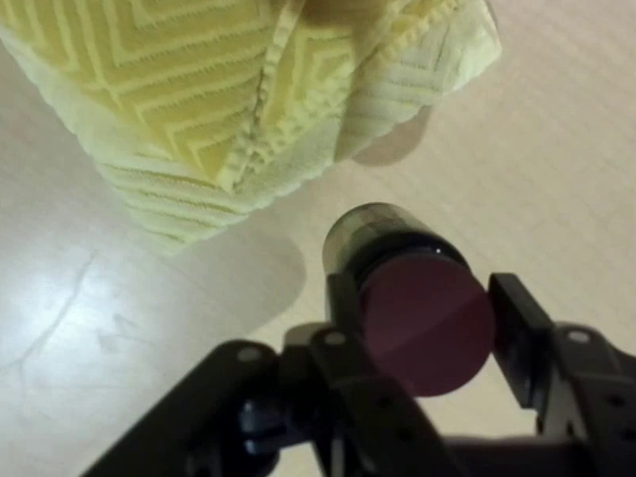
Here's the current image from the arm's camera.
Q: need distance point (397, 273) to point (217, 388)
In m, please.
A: 0.071 m or so.
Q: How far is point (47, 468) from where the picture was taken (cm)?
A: Its depth is about 34.2 cm.
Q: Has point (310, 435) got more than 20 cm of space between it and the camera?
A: no
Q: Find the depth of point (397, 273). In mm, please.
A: 161 mm from the camera.
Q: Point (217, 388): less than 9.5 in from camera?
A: yes
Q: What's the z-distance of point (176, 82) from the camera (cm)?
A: Its depth is about 23.2 cm.
